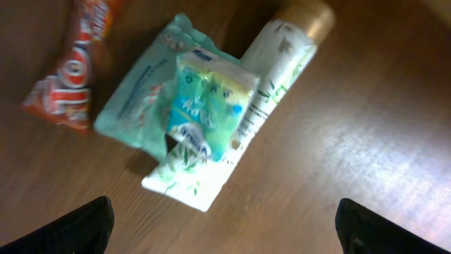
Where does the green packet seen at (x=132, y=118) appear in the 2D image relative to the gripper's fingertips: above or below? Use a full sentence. In the 2D image, the green packet seen at (x=132, y=118) is above the gripper's fingertips.
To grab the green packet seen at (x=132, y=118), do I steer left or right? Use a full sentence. To bring the tool in line with the green packet seen at (x=132, y=118), nudge it left.
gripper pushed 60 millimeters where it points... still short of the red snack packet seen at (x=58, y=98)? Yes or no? Yes
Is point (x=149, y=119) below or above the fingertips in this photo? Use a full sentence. Point (x=149, y=119) appears above the fingertips in the photo.
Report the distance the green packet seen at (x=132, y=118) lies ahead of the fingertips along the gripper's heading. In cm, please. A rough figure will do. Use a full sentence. Looking down the gripper's axis, the fingertips are behind the green packet seen at (x=132, y=118) by 11 centimeters.
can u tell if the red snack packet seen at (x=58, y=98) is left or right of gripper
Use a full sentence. Measured against the claw, the red snack packet seen at (x=58, y=98) lies left.
